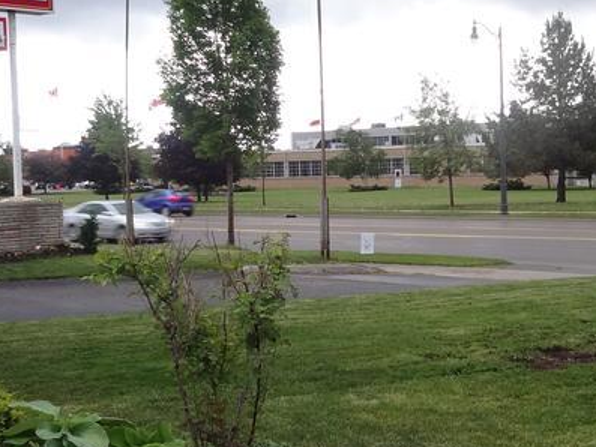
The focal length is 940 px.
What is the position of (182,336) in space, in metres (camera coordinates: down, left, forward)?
(0.58, 0.58, 4.81)

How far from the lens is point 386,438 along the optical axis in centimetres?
602

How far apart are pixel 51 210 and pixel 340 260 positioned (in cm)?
685

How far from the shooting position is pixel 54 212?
22380 mm

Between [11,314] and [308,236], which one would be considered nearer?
[11,314]

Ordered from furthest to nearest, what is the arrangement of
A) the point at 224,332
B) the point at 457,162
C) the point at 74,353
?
the point at 457,162 → the point at 74,353 → the point at 224,332

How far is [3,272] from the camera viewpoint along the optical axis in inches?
739

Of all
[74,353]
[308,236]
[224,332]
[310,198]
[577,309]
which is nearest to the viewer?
[224,332]

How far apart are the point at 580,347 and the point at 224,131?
17.0m

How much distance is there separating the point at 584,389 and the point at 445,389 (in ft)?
3.63

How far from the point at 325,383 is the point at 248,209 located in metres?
51.1

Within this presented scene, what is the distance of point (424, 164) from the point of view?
56508 mm

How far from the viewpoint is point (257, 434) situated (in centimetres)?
606

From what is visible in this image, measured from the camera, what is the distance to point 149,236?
30.1m

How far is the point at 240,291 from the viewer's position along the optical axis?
4.77m

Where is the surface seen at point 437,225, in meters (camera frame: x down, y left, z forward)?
(0.10, -5.66, 37.61)

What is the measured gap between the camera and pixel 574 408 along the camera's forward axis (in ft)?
22.0

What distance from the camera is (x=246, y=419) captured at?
641 centimetres

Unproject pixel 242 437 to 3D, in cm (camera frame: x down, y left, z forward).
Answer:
(129, 33, 568)

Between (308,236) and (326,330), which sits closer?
(326,330)

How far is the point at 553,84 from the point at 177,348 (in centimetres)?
6014

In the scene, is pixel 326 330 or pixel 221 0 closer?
pixel 326 330

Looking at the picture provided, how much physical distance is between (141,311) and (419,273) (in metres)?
7.59
